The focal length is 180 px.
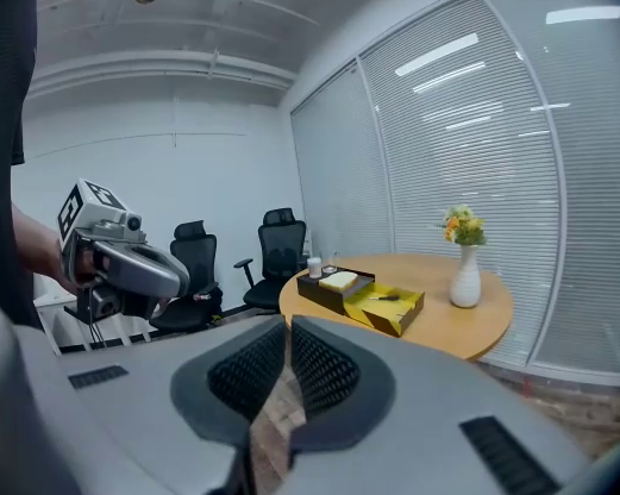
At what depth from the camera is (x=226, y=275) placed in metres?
1.863

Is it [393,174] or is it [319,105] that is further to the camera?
[319,105]

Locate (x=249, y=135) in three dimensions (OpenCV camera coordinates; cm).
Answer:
(-70.6, -133.5, 181.5)

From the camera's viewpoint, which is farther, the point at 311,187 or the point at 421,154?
the point at 311,187

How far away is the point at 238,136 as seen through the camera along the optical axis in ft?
5.749

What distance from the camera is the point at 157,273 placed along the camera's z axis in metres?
0.120

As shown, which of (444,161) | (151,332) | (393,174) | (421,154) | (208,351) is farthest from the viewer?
(151,332)

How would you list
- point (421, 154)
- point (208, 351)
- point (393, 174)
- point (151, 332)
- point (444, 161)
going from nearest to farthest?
1. point (208, 351)
2. point (444, 161)
3. point (421, 154)
4. point (393, 174)
5. point (151, 332)

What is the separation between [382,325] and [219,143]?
2167 mm

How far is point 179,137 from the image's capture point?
140.1 cm

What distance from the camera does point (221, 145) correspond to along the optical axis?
1668mm

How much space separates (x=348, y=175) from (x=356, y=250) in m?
0.684

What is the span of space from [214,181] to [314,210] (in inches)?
45.28

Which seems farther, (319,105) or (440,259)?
(319,105)

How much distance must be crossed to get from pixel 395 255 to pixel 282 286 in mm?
987

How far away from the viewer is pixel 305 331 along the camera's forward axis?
0.308 ft

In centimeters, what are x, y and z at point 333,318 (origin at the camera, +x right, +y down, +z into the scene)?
(8.0, 23.5, 58.4)

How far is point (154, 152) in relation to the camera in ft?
4.228

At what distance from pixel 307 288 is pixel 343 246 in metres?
1.117

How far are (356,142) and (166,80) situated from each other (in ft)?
7.479

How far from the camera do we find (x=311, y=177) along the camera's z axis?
6.255ft

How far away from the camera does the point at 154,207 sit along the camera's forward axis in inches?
54.16

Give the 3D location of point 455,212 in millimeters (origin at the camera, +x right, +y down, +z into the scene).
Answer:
(456, -99, 482)
